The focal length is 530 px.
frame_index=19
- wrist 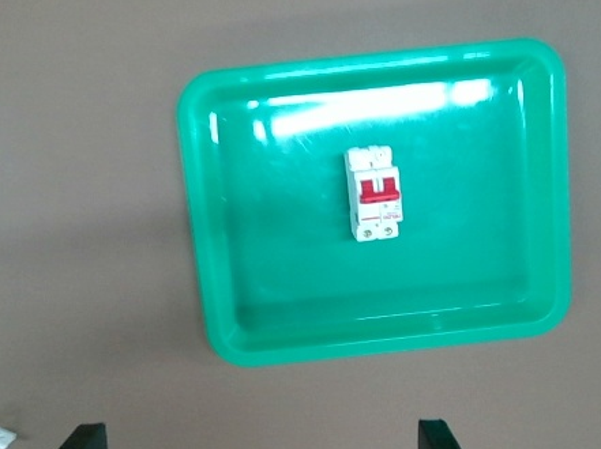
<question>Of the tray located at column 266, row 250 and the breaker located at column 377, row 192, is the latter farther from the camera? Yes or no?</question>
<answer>No</answer>
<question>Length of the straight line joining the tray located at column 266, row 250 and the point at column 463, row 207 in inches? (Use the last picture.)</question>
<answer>7.4 inches</answer>
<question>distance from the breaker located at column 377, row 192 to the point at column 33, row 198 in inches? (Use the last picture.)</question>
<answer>12.3 inches</answer>
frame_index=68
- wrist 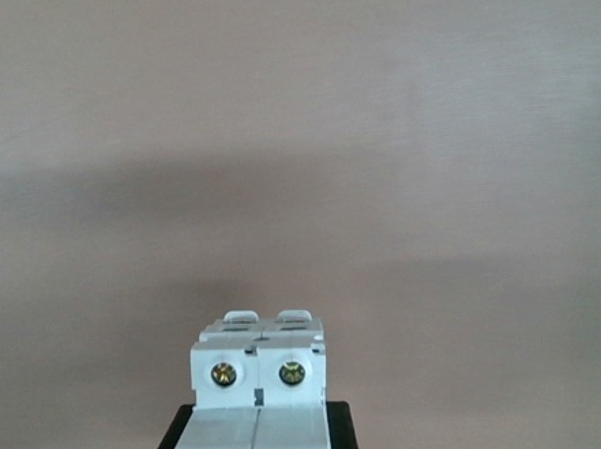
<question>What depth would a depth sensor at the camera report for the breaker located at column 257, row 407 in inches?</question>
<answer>5.5 inches</answer>
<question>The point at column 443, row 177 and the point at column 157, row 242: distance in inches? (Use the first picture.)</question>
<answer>10.7 inches</answer>
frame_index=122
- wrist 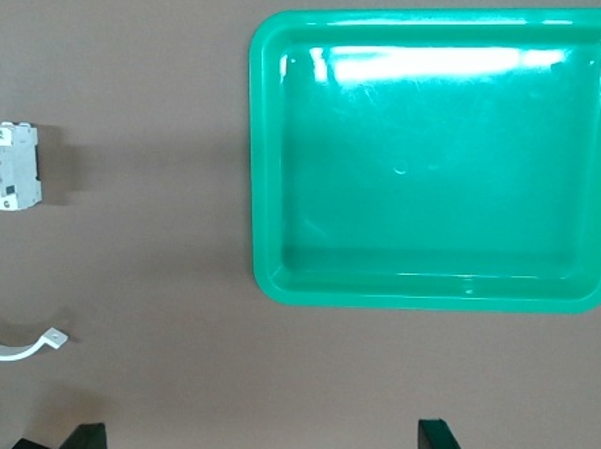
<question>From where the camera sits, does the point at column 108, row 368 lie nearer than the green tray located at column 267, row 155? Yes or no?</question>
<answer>No</answer>
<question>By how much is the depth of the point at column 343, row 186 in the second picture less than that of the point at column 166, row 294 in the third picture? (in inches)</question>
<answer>11.6 inches</answer>
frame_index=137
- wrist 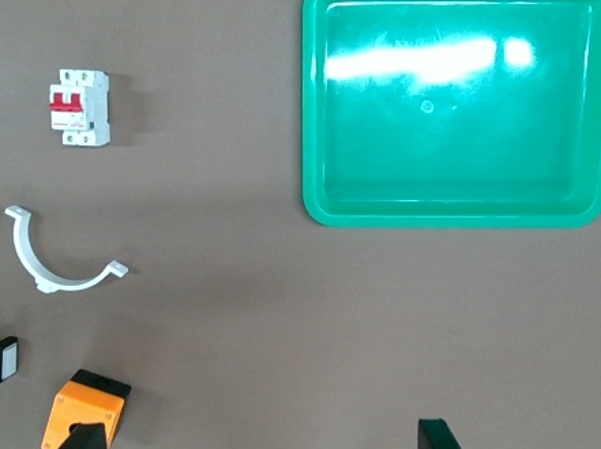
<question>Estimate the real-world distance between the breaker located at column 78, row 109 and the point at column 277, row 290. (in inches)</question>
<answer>11.5 inches</answer>
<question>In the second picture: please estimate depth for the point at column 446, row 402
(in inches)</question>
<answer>10.3 inches</answer>
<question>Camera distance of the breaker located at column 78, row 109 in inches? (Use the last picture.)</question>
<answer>20.7 inches</answer>
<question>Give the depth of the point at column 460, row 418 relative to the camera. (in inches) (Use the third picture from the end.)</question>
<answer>10.3 inches</answer>
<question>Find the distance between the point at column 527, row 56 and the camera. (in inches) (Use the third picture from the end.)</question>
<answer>9.2 inches</answer>
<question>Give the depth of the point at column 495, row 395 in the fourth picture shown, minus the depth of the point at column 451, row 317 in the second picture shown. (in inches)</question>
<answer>15.6 inches</answer>
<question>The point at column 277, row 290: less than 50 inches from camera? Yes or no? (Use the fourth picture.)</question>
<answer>Yes</answer>
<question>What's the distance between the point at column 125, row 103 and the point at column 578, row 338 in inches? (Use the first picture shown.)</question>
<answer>18.9 inches</answer>
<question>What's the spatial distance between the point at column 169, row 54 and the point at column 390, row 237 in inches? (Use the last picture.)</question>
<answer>12.6 inches</answer>
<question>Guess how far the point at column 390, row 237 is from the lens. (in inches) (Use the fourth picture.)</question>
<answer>24.1 inches</answer>
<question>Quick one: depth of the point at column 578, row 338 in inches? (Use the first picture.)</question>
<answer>20.0 inches</answer>
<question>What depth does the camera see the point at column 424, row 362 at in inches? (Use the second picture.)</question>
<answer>10.2 inches</answer>
